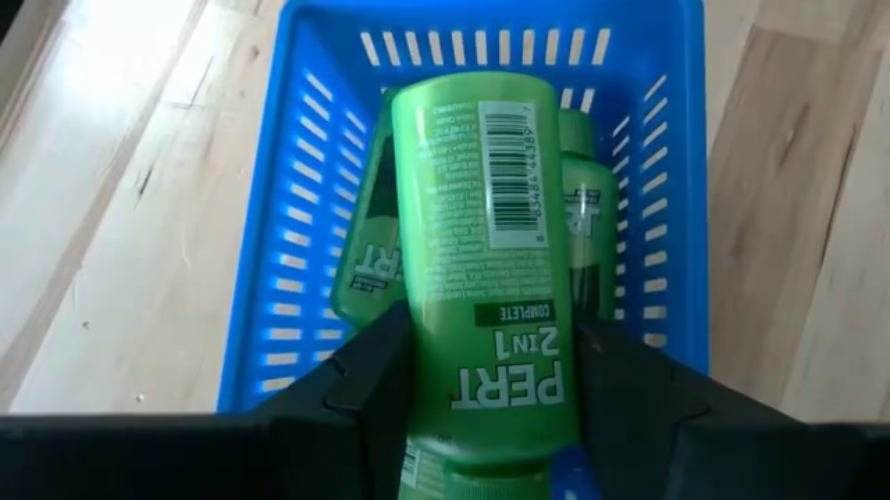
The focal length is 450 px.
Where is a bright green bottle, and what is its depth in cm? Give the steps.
Location: (479, 221)
Opposite edges: (407, 291), (569, 282)
Size in pixels = √((569 - 407)² + (291 - 282)²) = 162 px
Real size ≈ 3.3 cm
Depth = focal length · real size / size in pixels = 450 · 3.3 / 162 = 9.2 cm
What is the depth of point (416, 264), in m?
0.092
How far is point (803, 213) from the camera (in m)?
0.154
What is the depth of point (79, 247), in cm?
19.0
